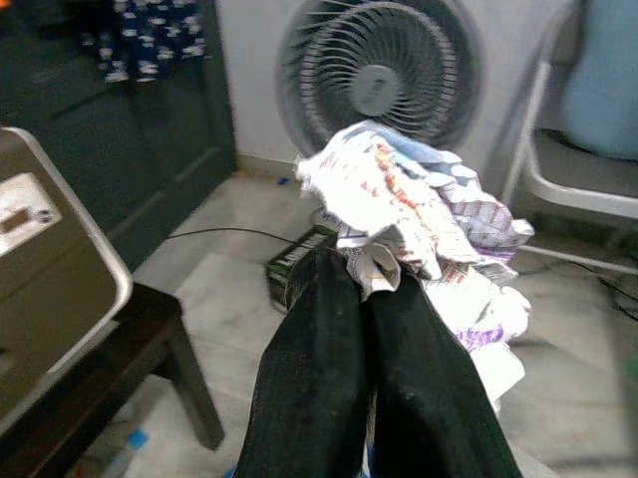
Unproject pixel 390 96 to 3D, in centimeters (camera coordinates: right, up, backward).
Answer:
(8.8, 17.1, -49.5)

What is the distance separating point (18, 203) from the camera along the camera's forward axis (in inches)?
13.77

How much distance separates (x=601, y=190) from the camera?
0.82 m

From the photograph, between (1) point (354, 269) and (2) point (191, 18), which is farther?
(2) point (191, 18)

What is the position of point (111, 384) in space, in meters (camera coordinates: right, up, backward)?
(-0.237, -0.171, -0.466)

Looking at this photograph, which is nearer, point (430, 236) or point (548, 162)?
point (430, 236)

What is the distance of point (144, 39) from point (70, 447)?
2.652 feet

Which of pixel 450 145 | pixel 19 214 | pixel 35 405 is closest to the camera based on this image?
pixel 19 214

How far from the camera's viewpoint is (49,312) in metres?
0.38

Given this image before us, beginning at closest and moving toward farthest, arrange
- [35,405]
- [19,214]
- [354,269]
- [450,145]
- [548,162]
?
[354,269] → [19,214] → [35,405] → [450,145] → [548,162]

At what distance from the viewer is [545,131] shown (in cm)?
102.4

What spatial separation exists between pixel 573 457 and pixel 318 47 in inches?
35.30

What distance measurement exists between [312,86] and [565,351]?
2.860 ft

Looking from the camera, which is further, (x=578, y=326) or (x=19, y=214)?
(x=578, y=326)

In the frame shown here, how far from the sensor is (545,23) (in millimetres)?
1011

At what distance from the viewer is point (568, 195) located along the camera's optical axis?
827 millimetres

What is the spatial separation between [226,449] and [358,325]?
0.88 meters

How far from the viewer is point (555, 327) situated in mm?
1006

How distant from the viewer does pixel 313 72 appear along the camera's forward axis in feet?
1.68

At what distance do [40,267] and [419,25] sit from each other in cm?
47.4

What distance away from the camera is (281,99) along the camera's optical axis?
53.0 cm

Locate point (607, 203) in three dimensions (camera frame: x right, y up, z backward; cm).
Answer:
(58.2, 6.5, -81.1)

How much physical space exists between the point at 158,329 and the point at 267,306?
56.6cm
